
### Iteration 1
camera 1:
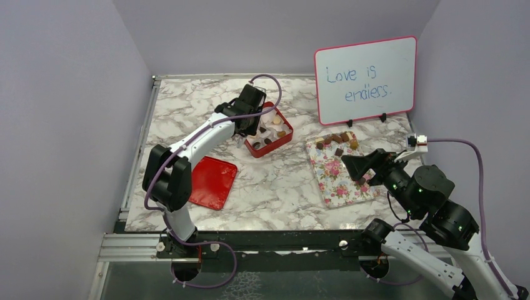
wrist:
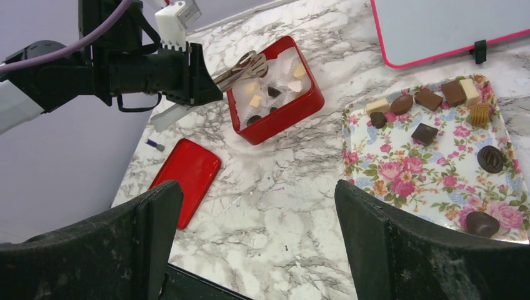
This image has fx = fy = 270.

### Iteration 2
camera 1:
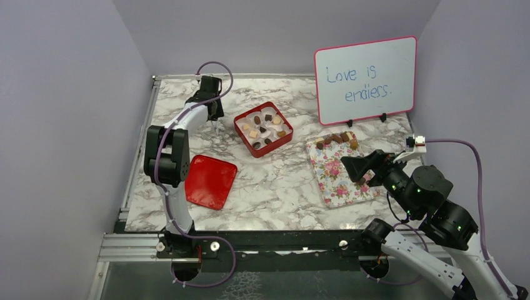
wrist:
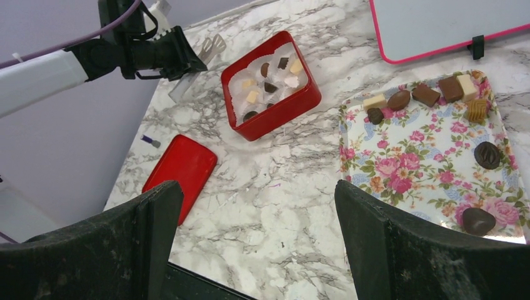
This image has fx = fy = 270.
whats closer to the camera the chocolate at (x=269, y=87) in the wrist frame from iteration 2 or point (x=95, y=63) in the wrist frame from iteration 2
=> It's point (x=95, y=63) in the wrist frame from iteration 2.
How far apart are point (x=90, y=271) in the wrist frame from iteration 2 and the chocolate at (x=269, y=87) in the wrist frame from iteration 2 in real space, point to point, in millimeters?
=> About 547 mm apart.
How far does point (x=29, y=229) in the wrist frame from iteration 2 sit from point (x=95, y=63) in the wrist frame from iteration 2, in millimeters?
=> Best guess: 287 mm.
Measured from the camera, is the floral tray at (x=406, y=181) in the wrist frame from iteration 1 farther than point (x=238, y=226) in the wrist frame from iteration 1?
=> no
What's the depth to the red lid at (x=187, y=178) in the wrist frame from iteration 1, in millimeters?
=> About 646 mm from the camera.
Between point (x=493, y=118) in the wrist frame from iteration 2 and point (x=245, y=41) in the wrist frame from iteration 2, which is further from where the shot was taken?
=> The farther one is point (x=245, y=41) in the wrist frame from iteration 2.
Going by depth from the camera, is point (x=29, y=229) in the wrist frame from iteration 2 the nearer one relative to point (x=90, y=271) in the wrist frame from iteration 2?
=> no
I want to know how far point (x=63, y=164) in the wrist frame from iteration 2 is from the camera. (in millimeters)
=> Approximately 724 mm.
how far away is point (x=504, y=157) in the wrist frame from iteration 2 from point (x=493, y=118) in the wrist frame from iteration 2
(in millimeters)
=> It comes to 58 mm.
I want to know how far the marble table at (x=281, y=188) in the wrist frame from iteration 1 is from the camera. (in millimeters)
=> Looks like 506 mm.
